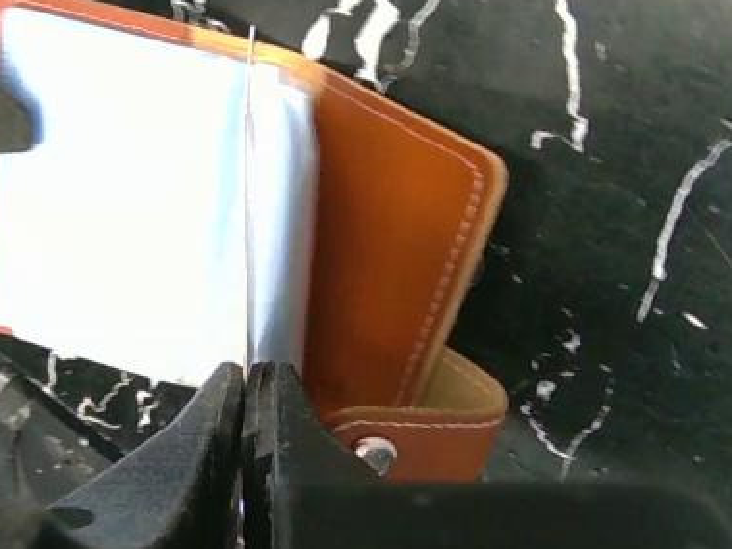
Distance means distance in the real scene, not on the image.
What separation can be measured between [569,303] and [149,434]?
0.15m

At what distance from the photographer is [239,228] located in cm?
19.0

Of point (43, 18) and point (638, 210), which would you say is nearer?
point (638, 210)

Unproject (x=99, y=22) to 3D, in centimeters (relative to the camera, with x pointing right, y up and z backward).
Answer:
(-6.8, 6.5, -18.8)

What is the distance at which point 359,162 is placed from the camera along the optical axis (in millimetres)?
180

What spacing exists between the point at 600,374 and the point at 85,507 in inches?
5.10

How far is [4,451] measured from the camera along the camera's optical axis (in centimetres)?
29.3

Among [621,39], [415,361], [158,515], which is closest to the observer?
[158,515]

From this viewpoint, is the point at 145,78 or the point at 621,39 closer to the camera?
the point at 621,39

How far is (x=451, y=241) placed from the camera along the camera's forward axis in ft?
0.56

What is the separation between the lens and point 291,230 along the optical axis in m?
0.17

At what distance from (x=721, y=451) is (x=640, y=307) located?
0.04 m

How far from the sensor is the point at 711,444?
0.17 m

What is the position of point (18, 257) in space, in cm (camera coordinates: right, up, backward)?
(-9.9, 0.5, -20.6)

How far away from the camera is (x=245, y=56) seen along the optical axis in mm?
188

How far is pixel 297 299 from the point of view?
17.8 cm

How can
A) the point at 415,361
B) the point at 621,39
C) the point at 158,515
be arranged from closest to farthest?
the point at 158,515, the point at 621,39, the point at 415,361

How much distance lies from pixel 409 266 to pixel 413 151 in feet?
0.09

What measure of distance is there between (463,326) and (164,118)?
3.57 inches

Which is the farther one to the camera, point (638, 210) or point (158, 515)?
point (638, 210)

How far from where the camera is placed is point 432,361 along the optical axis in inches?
7.01

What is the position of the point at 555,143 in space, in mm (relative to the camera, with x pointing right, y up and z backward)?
(40, 28, -167)

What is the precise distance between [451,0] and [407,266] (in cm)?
5.9
